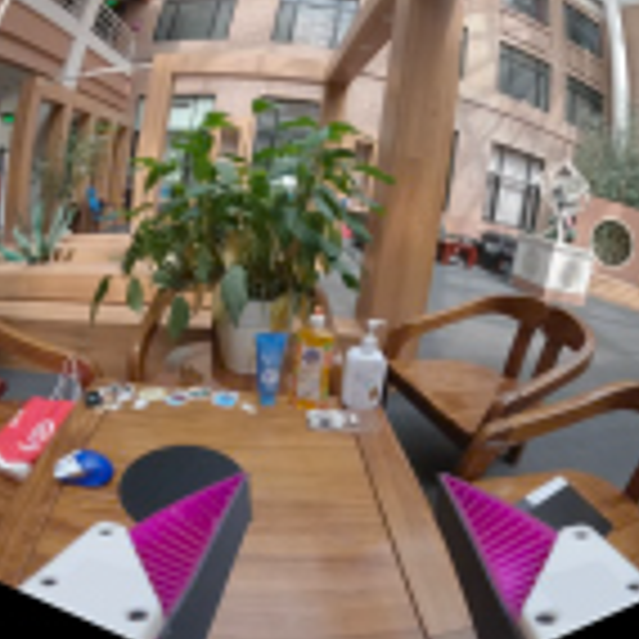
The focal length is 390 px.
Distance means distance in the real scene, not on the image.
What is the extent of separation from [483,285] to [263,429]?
207.96 inches

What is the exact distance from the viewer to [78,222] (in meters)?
5.546

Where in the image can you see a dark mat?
(164, 479)

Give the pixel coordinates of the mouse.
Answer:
(74, 465)

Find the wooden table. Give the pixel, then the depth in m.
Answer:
[312,510], 0.547 m

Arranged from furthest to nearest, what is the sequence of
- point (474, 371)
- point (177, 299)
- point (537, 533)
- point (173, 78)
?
point (173, 78)
point (474, 371)
point (177, 299)
point (537, 533)

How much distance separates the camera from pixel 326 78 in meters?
4.216

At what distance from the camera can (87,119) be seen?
553.6 centimetres

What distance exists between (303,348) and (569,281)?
577.3cm

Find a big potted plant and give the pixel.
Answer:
(245, 218)

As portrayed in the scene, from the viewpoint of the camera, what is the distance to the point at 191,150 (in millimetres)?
1073

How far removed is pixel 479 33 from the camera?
5.483 m

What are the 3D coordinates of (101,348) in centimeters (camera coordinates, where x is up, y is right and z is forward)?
(-13.2, -107.9, 172.5)

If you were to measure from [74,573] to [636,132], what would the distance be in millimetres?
9142

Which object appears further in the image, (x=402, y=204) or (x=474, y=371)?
(x=402, y=204)

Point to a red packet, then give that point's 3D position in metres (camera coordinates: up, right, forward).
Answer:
[29, 425], at (-0.261, -0.763, 0.782)

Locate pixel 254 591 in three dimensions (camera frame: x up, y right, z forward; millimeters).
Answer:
(-329, -85, 390)

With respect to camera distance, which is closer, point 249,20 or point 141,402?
point 141,402

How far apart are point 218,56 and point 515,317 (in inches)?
183.01

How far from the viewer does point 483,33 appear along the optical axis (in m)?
5.481

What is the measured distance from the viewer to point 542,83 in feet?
19.260

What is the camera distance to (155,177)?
1.123 m
